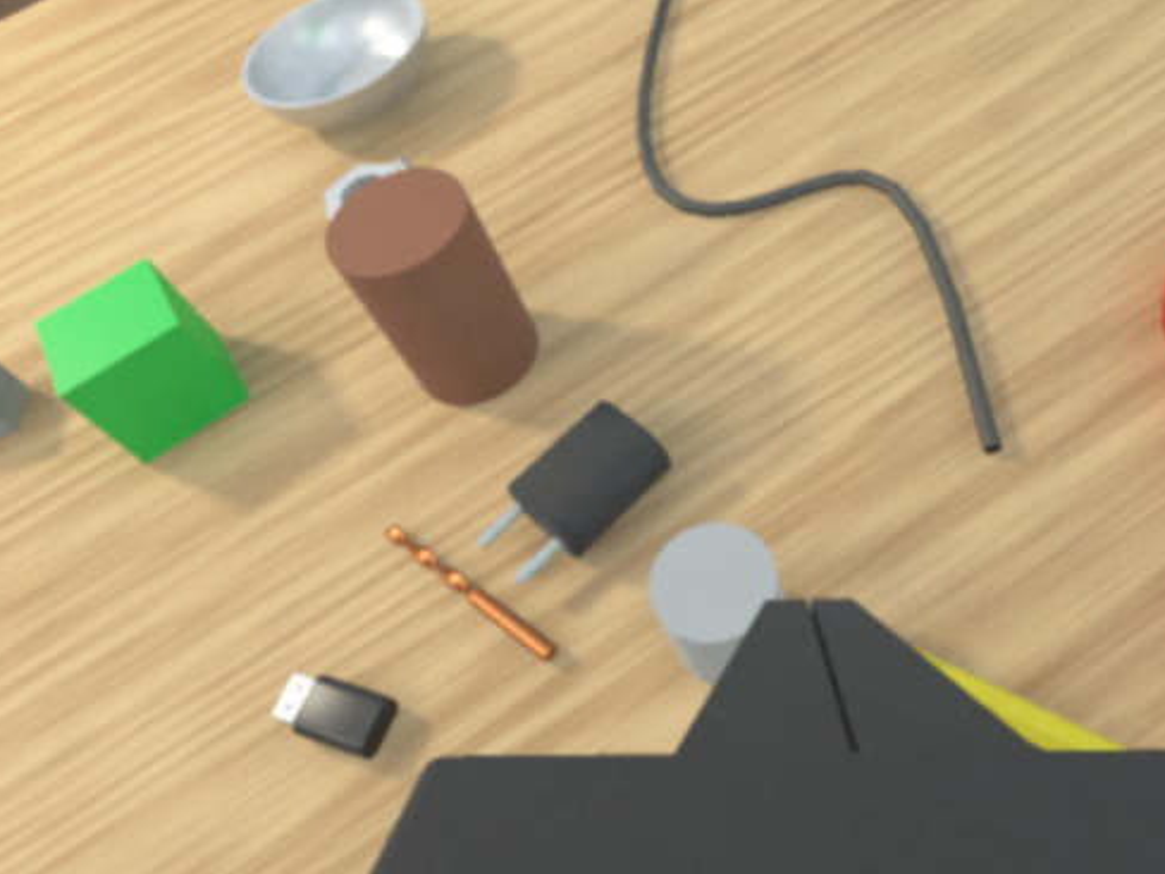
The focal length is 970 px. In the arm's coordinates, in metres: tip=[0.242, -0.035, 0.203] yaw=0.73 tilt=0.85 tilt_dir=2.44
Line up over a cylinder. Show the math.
Cylinder: at (712, 593)
Going straight down, the gripper lands at: (860, 824)
Error right in the picture ≈ -0.030 m
Error up in the picture ≈ 0.051 m
Picture right, in the arm's axes = (cos(yaw), sin(yaw)) = (cos(0.73), sin(0.73)) = (0.745, 0.667)
Picture up, in the arm's axes = (-sin(yaw), cos(yaw)) = (-0.667, 0.745)
Move = error right × picture right + error up × picture up = -0.030 × (0.745, 0.667) + 0.051 × (-0.667, 0.745) = (-0.056, 0.018) m
Goal = tip + move = (0.242, -0.035) + (-0.056, 0.018) = (0.186, -0.017) m
Length of the move = √((-0.056)² + 0.018²) = 0.059 m
Already lined up (within 0.02 m)? 0.059 ≥ 0.02, so no
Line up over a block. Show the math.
Block: at (139, 361)
Going straight down, the gripper lands at: (860, 824)
Error right in the picture ≈ -0.227 m
Error up in the picture ≈ 0.151 m
Picture right, in the arm's axes = (cos(yaw), sin(yaw)) = (cos(0.73), sin(0.73)) = (0.745, 0.667)
Picture up, in the arm's axes = (-sin(yaw), cos(yaw)) = (-0.667, 0.745)
Move = error right × picture right + error up × picture up = -0.227 × (0.745, 0.667) + 0.151 × (-0.667, 0.745) = (-0.270, -0.039) m
Goal = tip + move = (0.242, -0.035) + (-0.270, -0.039) = (-0.028, -0.074) m
Length of the move = √((-0.270)² + (-0.039)²) = 0.273 m
Already lined up (within 0.02 m)? 0.273 ≥ 0.02, so no
